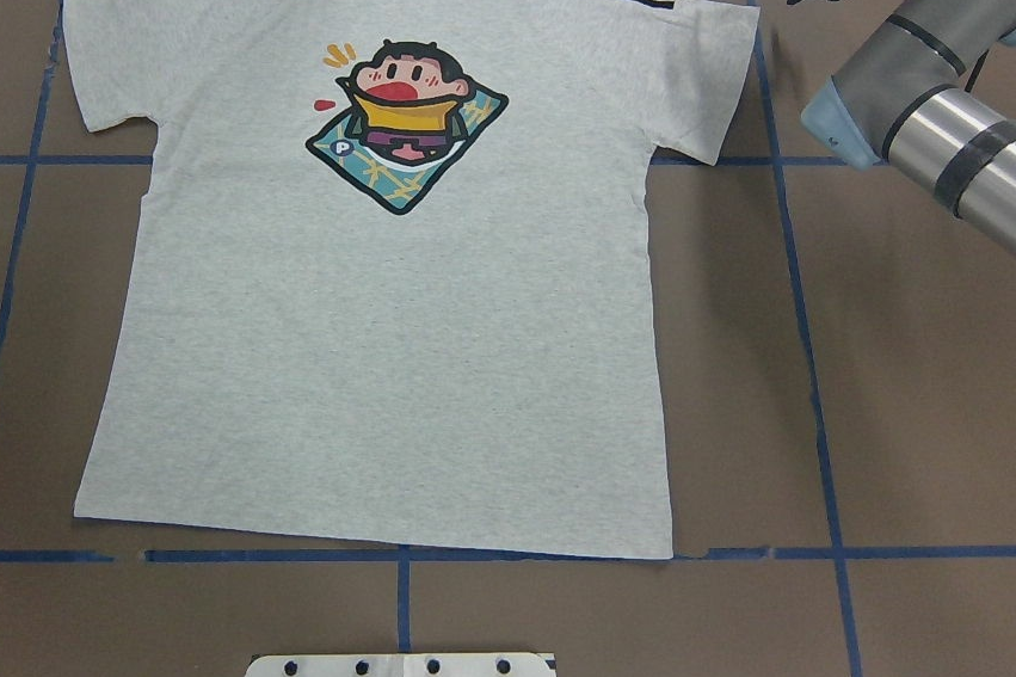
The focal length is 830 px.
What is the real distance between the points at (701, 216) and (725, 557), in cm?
33.9
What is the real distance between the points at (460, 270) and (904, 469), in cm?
46.3
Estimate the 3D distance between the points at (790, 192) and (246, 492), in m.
0.636
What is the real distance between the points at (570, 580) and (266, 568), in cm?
27.4
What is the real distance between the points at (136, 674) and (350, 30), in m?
0.683
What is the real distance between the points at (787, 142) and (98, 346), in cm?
75.2
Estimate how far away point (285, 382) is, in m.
0.810
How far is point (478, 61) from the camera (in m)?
0.939
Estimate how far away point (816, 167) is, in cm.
90.0
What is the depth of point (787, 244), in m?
0.867
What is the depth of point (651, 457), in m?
0.789
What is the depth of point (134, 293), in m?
0.836
